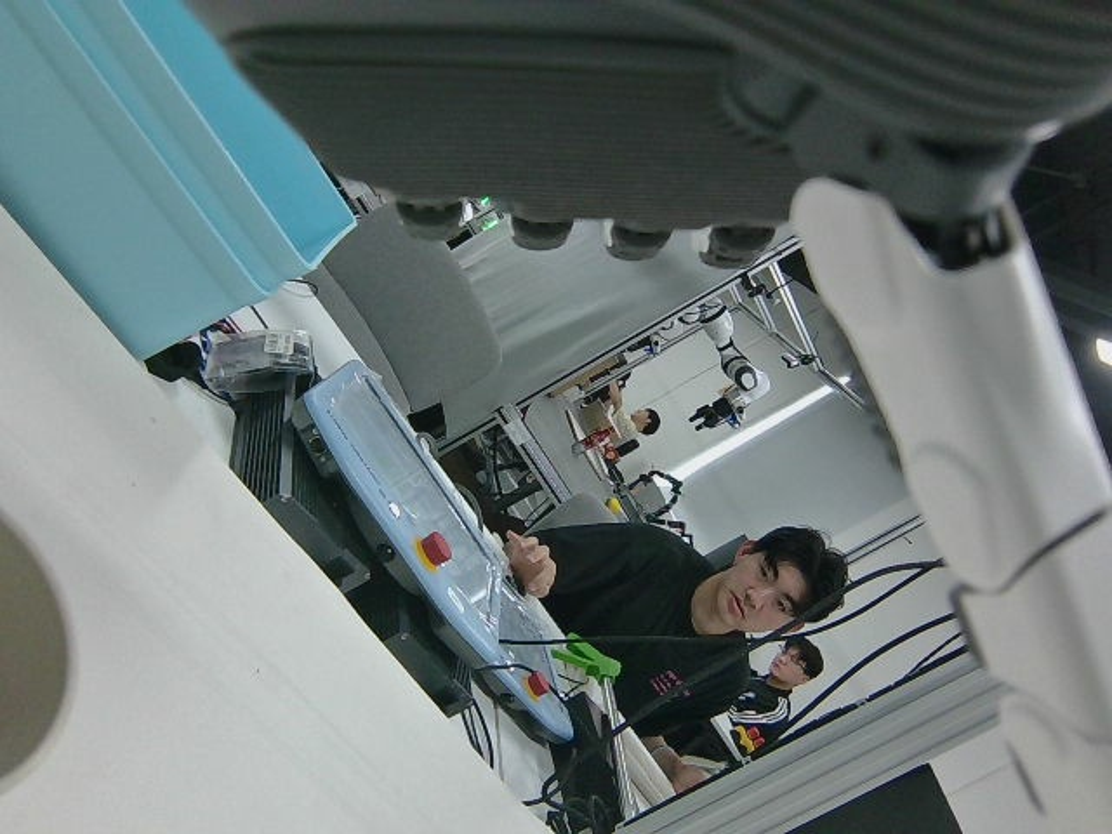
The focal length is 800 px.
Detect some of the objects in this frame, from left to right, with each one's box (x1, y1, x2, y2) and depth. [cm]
light blue plastic bin: [0, 0, 354, 358], 44.3 cm
clear plastic package: [203, 330, 314, 394], 72.9 cm
light blue control panel: [302, 361, 573, 742], 70.1 cm
gray office chair: [308, 205, 500, 412], 176.7 cm

